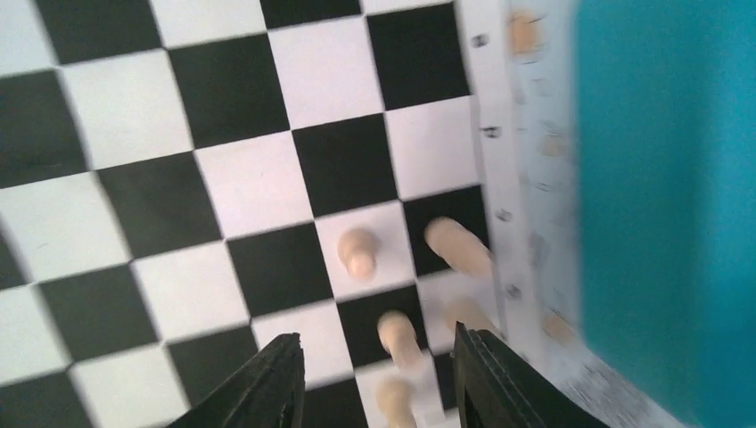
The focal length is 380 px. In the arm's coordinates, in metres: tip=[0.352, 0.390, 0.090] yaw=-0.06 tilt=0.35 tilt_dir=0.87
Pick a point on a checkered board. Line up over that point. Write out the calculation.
Checkered board: pixel (229, 128)
Going straight down, the gripper lands at: (357, 276)
Gap right in the image ≈ -0.047 m
Gap up in the image ≈ 0.059 m
Image right, in the arm's axes = (cos(yaw), sin(yaw)) = (cos(-0.06), sin(-0.06)) = (0.998, -0.060)
Image up, in the arm's axes = (-sin(yaw), cos(yaw)) = (0.060, 0.998)
Move = gap right · image right + gap up · image up = -0.047 · (0.998, -0.060) + 0.059 · (0.060, 0.998) = (-0.043, 0.062) m
Goal = tip + move = (0.352, 0.390) + (-0.043, 0.062) = (0.309, 0.452) m
Length of the move = √((-0.043)² + 0.062²) = 0.075 m
Lined up before moving (within 0.02 m)? 0.075 ≥ 0.02, so no
